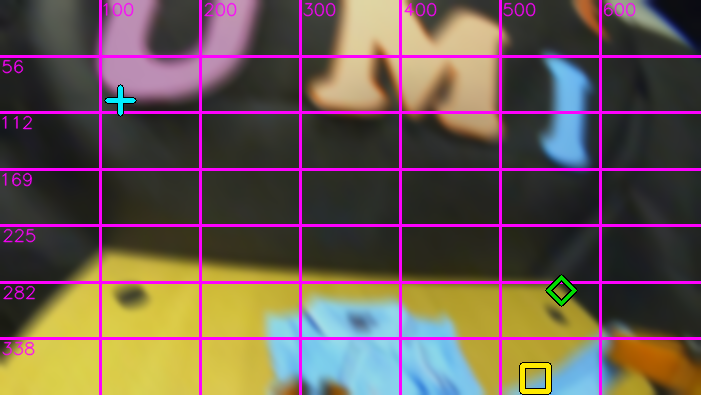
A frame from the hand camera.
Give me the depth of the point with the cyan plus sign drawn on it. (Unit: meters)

From the lens, the point with the cyan plus sign drawn on it is about 0.352m away.

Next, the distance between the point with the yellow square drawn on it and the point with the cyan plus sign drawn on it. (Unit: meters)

Between the point with the yellow square drawn on it and the point with the cyan plus sign drawn on it, the distance is 0.786m.

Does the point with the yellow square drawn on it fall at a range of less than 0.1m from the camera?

no

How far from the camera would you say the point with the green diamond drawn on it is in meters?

The camera depth at the point with the green diamond drawn on it is 0.616m.

